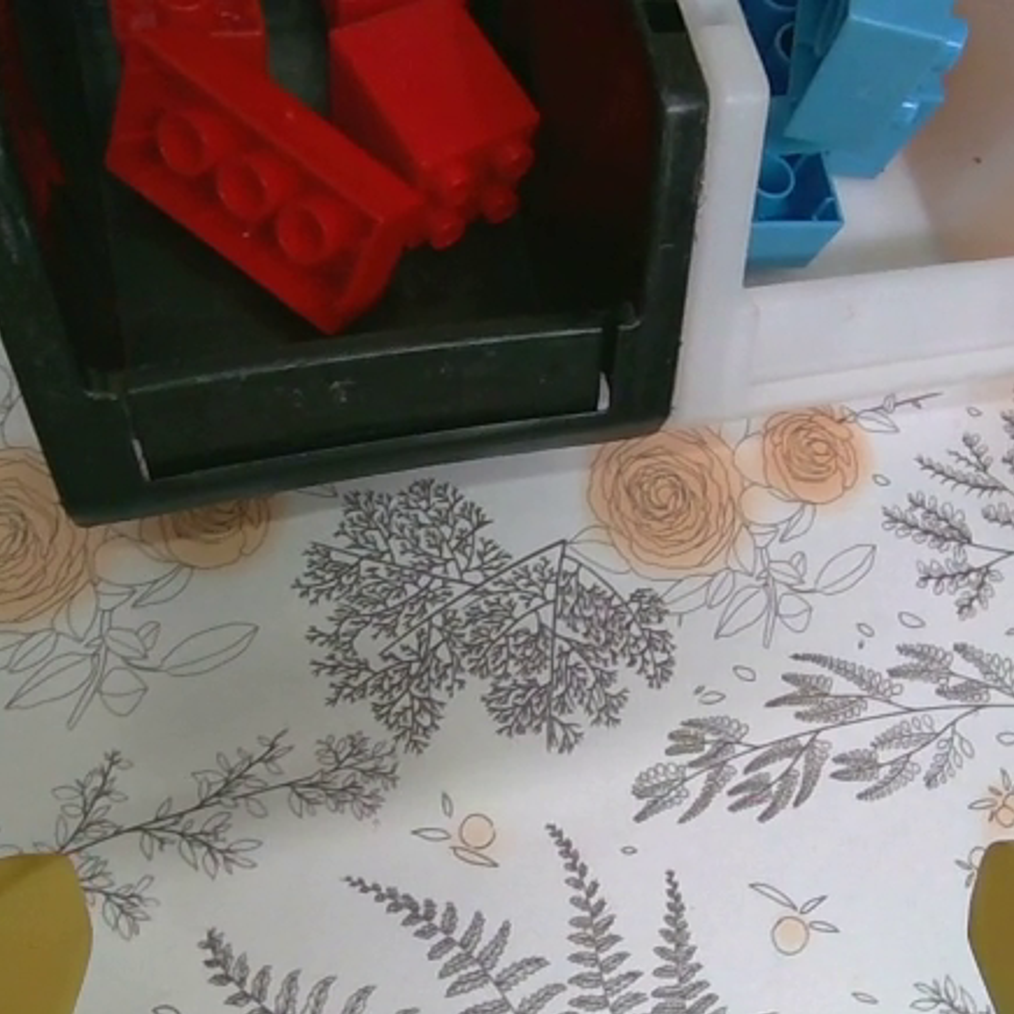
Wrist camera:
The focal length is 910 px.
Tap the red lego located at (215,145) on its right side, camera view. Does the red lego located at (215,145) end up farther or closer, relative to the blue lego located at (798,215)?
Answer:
farther
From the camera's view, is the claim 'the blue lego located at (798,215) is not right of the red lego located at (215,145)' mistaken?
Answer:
yes
